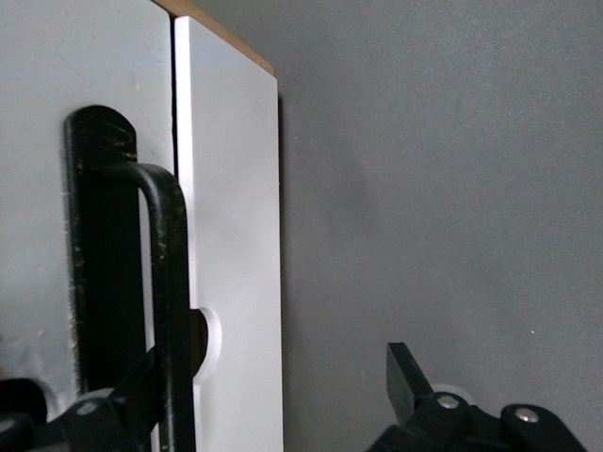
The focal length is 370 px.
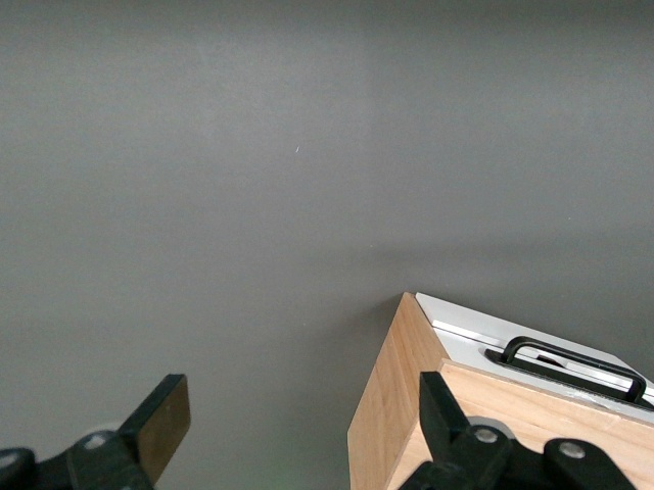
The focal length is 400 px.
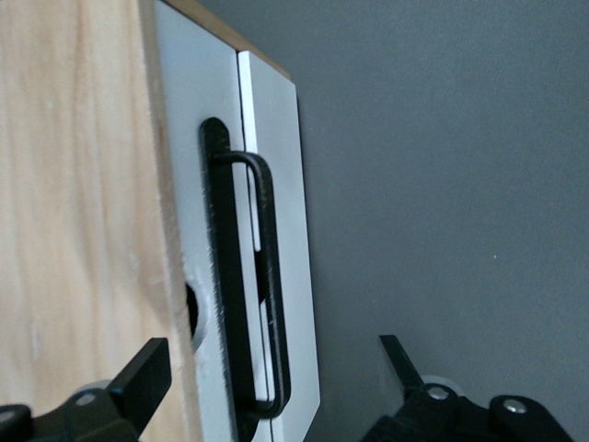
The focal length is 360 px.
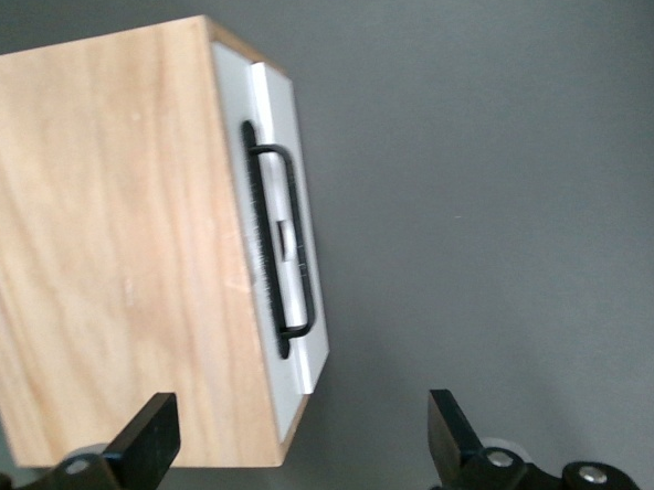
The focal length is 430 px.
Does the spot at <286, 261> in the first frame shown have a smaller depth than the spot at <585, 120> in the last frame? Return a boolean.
True
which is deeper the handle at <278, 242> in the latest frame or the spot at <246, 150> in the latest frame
The handle at <278, 242> in the latest frame
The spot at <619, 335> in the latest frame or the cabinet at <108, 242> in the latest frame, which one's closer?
The cabinet at <108, 242> in the latest frame
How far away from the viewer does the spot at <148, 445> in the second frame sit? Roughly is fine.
About 12 cm
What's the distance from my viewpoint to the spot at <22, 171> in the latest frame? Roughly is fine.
About 33 cm
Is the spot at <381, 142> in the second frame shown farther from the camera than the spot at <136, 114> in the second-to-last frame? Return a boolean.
True
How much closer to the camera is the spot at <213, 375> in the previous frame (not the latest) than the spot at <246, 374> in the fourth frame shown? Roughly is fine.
14 cm
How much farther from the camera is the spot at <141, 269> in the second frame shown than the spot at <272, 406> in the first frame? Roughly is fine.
31 cm
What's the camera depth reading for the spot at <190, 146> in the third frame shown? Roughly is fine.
About 19 cm
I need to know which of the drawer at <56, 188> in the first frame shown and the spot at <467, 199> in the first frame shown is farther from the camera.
The spot at <467, 199> in the first frame shown
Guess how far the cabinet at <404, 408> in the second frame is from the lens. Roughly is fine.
About 44 cm
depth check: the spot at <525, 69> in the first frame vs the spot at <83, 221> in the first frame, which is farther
The spot at <525, 69> in the first frame
